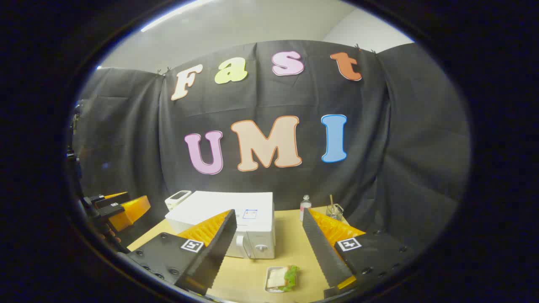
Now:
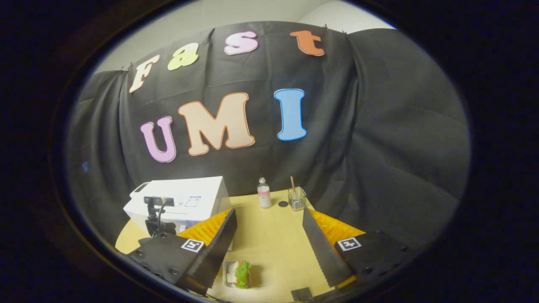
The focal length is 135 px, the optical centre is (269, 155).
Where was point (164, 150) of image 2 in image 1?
[210, 162]
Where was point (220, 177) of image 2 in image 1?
[271, 193]
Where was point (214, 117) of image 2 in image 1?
[266, 137]
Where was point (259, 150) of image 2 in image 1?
[304, 170]
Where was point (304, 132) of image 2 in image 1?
[344, 155]
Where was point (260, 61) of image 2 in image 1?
[307, 85]
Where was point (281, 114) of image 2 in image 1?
[326, 138]
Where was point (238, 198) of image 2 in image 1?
[282, 212]
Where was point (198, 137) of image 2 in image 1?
[249, 154]
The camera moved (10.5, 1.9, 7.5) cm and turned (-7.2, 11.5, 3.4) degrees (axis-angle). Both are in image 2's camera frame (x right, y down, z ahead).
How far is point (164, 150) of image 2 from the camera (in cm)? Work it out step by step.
In image 1: (210, 162)
Lens distortion: too large to triangulate
Depth: about 62.0 cm
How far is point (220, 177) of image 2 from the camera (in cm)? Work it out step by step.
In image 1: (271, 193)
Lens distortion: too large to triangulate
Depth: about 53.9 cm
